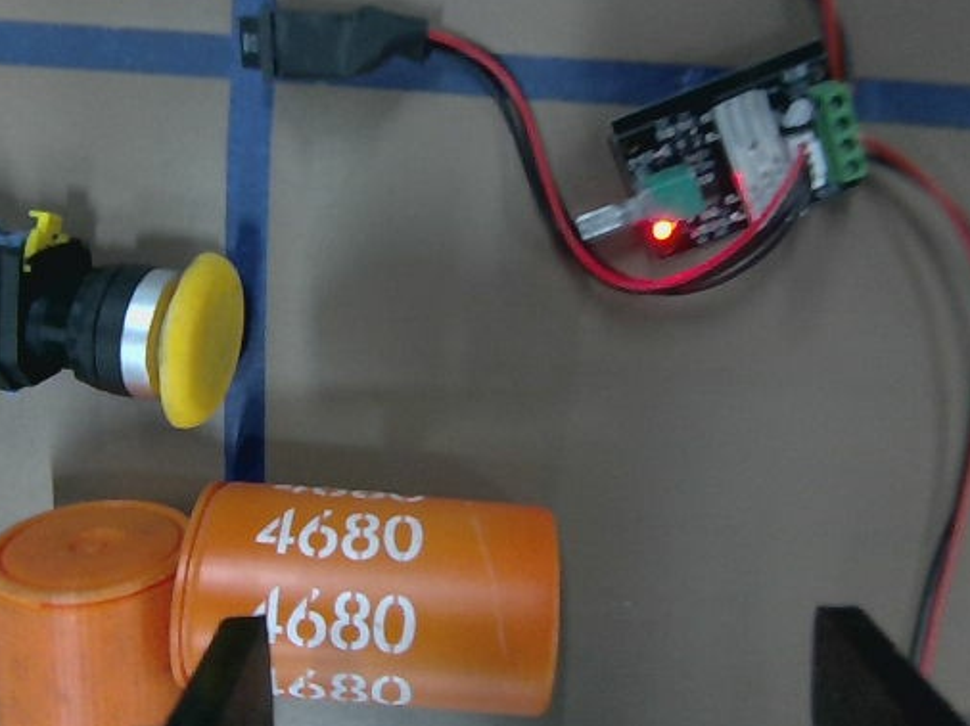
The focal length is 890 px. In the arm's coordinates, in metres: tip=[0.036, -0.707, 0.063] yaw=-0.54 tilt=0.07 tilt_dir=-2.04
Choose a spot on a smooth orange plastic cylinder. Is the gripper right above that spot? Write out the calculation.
Smooth orange plastic cylinder: pixel (393, 598)
Going straight down, the gripper lands at: (521, 544)
Error right in the picture ≈ -0.028 m
Error up in the picture ≈ -0.008 m
Picture right, in the arm's axes = (cos(yaw), sin(yaw)) = (cos(-0.54), sin(-0.54)) = (0.858, -0.514)
Picture up, in the arm's axes = (-sin(yaw), cos(yaw)) = (0.514, 0.858)
Move = error right · picture right + error up · picture up = -0.028 · (0.858, -0.514) + (-0.008) · (0.514, 0.858) = (-0.028, 0.008) m
Target = tip + move = (0.036, -0.707) + (-0.028, 0.008) = (0.008, -0.699) m
Distance to move = √((-0.028)² + 0.008²) = 0.029 m
Lined up (within 0.02 m)? 0.029 ≥ 0.02, so no
